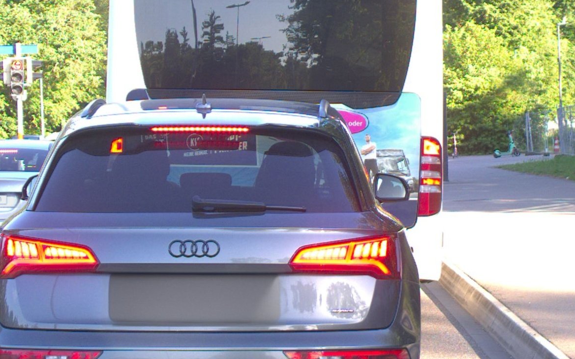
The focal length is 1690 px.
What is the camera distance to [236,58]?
12341 mm

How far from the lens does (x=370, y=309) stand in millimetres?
6607

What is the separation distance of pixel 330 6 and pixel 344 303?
19.5 ft

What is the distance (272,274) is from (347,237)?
34 cm

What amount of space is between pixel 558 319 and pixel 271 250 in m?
5.75

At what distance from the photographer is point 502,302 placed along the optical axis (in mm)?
13228

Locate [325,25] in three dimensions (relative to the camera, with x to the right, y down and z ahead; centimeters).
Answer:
(28, -112, 1233)

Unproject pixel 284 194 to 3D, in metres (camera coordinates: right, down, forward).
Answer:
(-0.01, 0.06, 6.66)

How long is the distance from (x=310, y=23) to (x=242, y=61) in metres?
0.58

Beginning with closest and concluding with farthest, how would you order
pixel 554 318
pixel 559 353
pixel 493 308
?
pixel 559 353 → pixel 554 318 → pixel 493 308

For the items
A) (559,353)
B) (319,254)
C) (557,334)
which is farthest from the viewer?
(557,334)

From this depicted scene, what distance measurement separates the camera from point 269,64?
40.4 ft

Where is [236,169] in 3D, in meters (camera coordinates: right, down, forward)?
(-0.20, -0.04, 6.64)

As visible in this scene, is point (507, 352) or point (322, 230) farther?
point (507, 352)

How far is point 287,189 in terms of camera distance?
6.70m

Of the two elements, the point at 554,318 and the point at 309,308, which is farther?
the point at 554,318

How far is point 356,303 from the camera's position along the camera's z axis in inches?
259

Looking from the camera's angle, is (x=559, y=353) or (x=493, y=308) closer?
(x=559, y=353)

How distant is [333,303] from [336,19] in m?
5.92

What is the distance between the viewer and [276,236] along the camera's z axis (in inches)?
265

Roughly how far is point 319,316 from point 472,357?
4.78 meters

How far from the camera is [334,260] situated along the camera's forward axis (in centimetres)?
664

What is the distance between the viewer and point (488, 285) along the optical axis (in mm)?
14596
